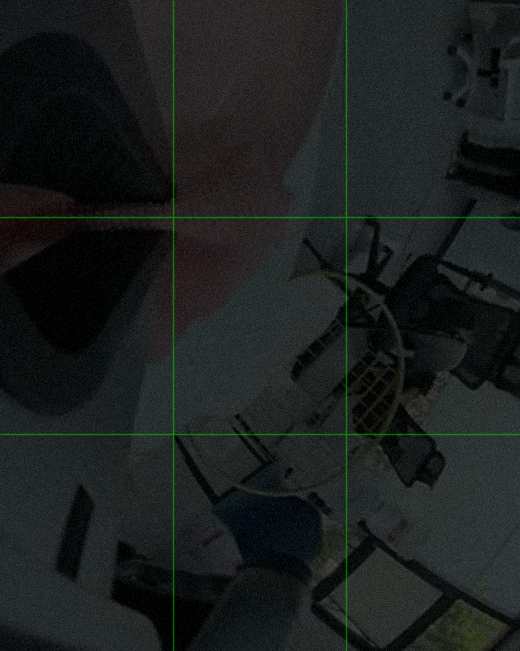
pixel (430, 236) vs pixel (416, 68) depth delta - 1.26 metres
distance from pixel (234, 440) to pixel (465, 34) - 3.05 metres
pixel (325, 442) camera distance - 2.56 metres
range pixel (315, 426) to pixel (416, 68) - 2.67 metres
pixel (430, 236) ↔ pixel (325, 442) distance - 1.95 metres
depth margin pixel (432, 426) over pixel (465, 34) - 1.50 metres
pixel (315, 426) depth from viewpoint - 2.60 metres
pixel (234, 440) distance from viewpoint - 2.08 metres
